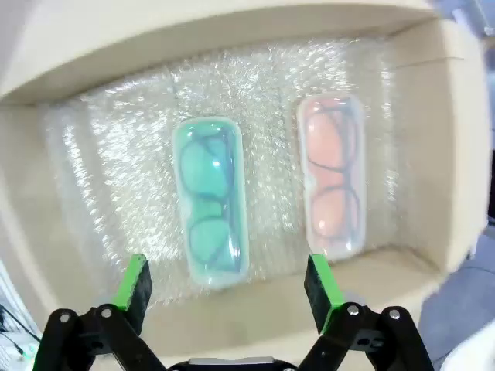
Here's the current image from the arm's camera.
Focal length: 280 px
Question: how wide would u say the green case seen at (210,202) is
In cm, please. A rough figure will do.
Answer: The green case seen at (210,202): about 6 cm.

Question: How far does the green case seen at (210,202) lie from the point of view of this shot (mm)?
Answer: It's roughly 247 mm from the lens.

